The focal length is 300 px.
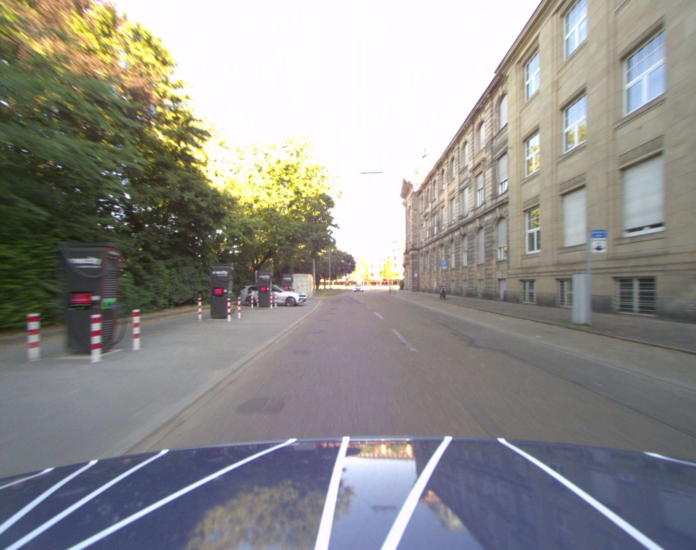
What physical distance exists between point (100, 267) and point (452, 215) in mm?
31742

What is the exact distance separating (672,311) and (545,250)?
22.9ft

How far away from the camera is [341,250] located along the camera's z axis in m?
69.9

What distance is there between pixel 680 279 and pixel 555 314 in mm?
4996

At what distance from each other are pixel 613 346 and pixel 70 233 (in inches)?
619

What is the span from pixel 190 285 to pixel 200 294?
2126mm

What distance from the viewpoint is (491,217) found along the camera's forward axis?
22.7 metres

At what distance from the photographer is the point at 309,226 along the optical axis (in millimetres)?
27569

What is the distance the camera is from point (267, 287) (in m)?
19.0

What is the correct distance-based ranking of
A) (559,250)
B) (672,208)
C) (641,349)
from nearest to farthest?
(641,349) < (672,208) < (559,250)

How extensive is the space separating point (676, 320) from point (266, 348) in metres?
12.4

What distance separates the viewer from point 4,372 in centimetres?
545

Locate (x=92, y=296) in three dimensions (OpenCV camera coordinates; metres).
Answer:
(-5.17, 0.45, 6.06)

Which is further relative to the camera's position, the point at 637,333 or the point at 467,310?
the point at 467,310

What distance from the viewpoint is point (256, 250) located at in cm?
2768

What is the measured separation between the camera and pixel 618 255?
1173 cm

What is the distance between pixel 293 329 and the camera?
11217 mm

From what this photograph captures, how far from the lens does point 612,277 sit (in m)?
11.7

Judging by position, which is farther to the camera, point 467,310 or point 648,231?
point 467,310

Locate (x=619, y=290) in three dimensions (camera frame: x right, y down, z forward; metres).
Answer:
(10.45, 0.60, 11.67)

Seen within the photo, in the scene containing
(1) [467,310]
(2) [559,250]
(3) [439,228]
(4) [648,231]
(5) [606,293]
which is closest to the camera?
(4) [648,231]

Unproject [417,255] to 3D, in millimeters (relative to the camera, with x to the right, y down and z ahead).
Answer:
(10977, -3040, 47613)

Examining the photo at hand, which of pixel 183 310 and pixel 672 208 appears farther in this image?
pixel 183 310
